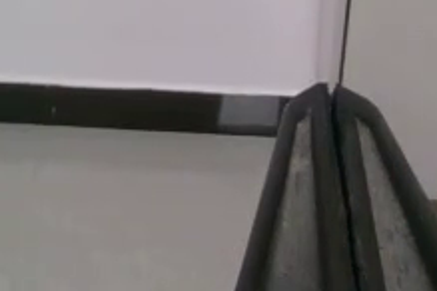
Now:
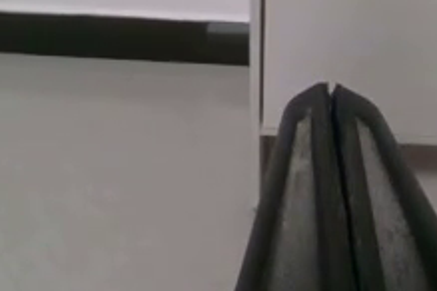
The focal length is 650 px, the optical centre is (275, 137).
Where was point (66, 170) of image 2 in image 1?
[134, 232]
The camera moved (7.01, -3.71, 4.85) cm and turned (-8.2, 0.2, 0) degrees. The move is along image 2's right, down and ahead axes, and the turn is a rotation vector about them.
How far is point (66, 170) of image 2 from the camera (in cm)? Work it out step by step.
Match in image 1: (134, 232)
Lens distortion: small
Corrected for the turn = (134, 232) rotated by (8.2, -0.2, 0) degrees = (133, 138)
Parallax in x = 133 − 66 = 67 px
Pixels from centre = 133 − 275 = -142 px
Depth = (focal length × move right − pixels from centre × move ahead) ÷ parallax = (650 × 7.01 − (-142) × 4.85) ÷ 67 = (4556.5 − (-688.7)) ÷ 67 = 5245.2 ÷ 67 = 78.3 cm
